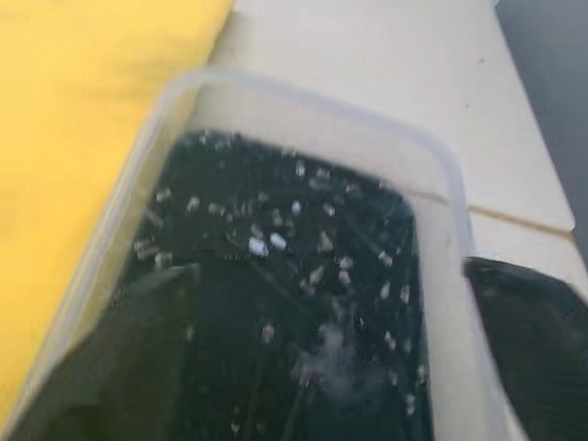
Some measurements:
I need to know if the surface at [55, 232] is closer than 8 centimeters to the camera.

No

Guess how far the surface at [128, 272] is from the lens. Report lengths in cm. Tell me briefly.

In camera coordinates, the surface at [128, 272] has a depth of 14.7 centimeters.

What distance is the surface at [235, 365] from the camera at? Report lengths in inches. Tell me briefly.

The surface at [235, 365] appears at a camera distance of 5.6 inches.

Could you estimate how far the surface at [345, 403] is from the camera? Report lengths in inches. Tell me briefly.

The distance between the lens and the surface at [345, 403] is 5.9 inches.

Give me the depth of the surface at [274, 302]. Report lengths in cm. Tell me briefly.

Measured from the camera, the surface at [274, 302] is 16.1 centimeters away.

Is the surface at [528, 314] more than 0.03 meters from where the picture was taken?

Yes

